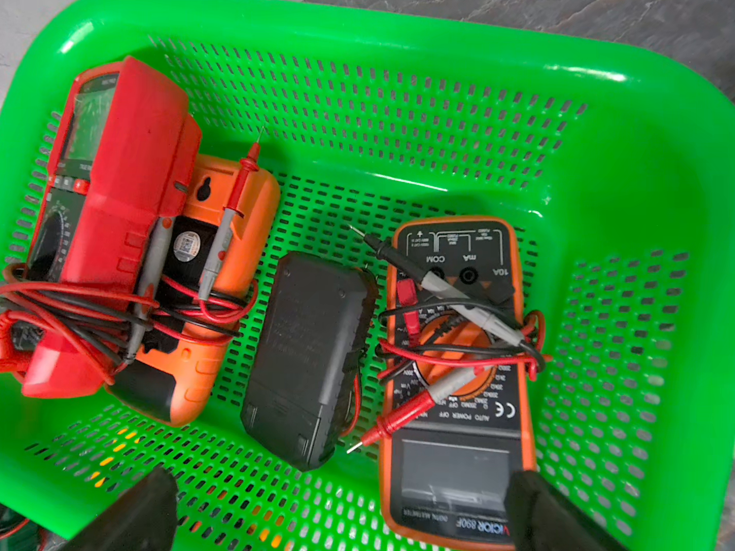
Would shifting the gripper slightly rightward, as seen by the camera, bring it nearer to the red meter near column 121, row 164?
no
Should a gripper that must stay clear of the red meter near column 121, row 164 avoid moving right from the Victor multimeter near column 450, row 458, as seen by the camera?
no
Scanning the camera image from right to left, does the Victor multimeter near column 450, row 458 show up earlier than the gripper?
yes
